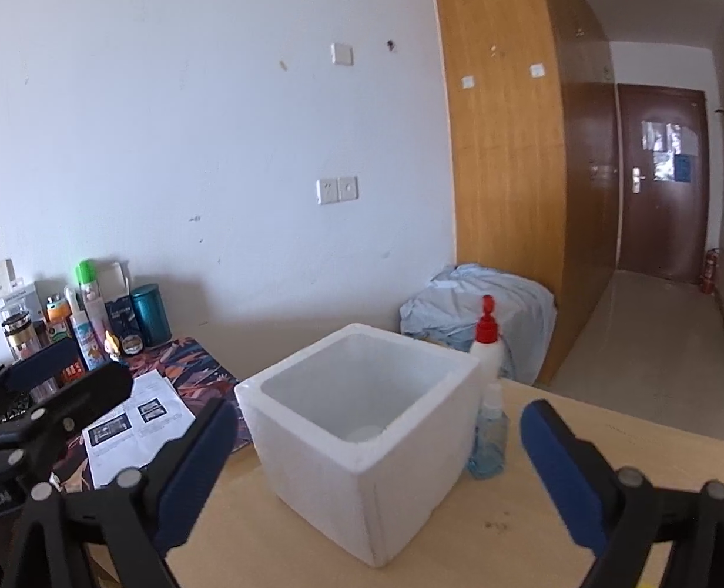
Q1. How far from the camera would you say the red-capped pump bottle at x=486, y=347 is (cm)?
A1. 38.6 centimeters or so.

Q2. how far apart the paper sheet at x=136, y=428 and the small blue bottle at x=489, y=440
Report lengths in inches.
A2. Around 21.4 inches, point to point.

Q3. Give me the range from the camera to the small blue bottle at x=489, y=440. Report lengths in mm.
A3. About 358 millimeters.

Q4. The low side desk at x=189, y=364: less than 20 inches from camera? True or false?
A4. False

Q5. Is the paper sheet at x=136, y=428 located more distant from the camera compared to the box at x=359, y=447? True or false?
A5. True

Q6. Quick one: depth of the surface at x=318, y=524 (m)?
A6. Estimated at 0.315 meters.

